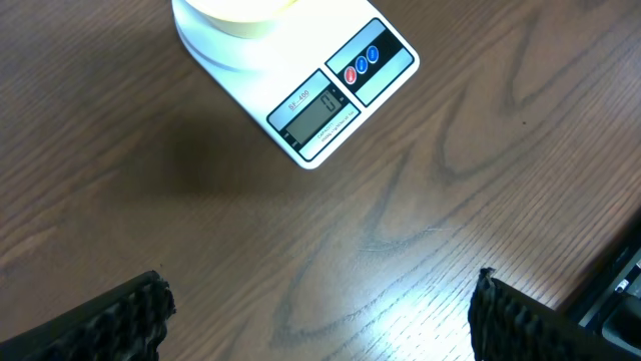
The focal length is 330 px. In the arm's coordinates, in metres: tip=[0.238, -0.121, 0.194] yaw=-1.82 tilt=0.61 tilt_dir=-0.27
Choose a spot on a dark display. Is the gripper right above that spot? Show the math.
Dark display: pixel (326, 105)
Spot straight below the gripper: (319, 251)
Offset right in the image: about 0.005 m
Offset up in the image: about 0.128 m
Image right, in the arm's axes = (cos(yaw), sin(yaw)) = (cos(-1.82), sin(-1.82)) = (-0.247, -0.969)
Image up, in the arm's axes = (-sin(yaw), cos(yaw)) = (0.969, -0.247)
Move = offset right * image right + offset up * image up = 0.005 * (-0.247, -0.969) + 0.128 * (0.969, -0.247) = (0.123, -0.036) m
New position = tip + move = (0.238, -0.121) + (0.123, -0.036) = (0.361, -0.157) m
Distance to move = sqrt(0.123^2 + (-0.036)^2) = 0.128 m
Lined up (within 0.02 m)? 0.128 >= 0.02, so no
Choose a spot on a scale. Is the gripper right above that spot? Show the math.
Scale: pixel (310, 76)
Spot straight below the gripper: (319, 251)
Offset right in the image: about -0.009 m
Offset up in the image: about 0.153 m
Image right, in the arm's axes = (cos(yaw), sin(yaw)) = (cos(-1.82), sin(-1.82)) = (-0.247, -0.969)
Image up, in the arm's axes = (-sin(yaw), cos(yaw)) = (0.969, -0.247)
Move = offset right * image right + offset up * image up = -0.009 * (-0.247, -0.969) + 0.153 * (0.969, -0.247) = (0.150, -0.029) m
New position = tip + move = (0.238, -0.121) + (0.150, -0.029) = (0.388, -0.150) m
Distance to move = sqrt(0.150^2 + (-0.029)^2) = 0.153 m
Lined up (within 0.02 m)? 0.153 >= 0.02, so no
